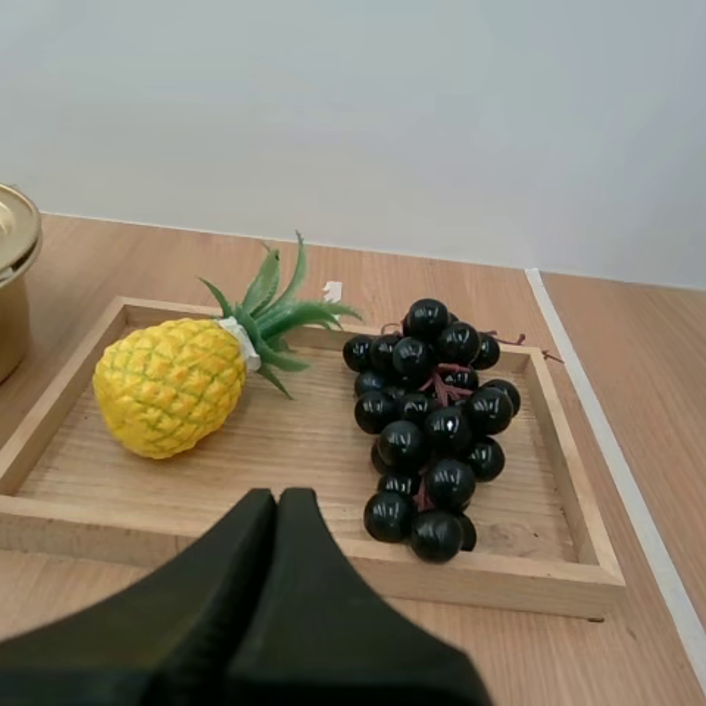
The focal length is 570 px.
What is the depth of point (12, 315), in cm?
29.9
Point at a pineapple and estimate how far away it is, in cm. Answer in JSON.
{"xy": [169, 381], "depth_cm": 23.7}
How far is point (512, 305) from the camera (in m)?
0.439
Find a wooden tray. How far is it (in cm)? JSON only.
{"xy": [62, 491], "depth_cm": 24.9}
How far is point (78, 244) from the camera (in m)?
0.444
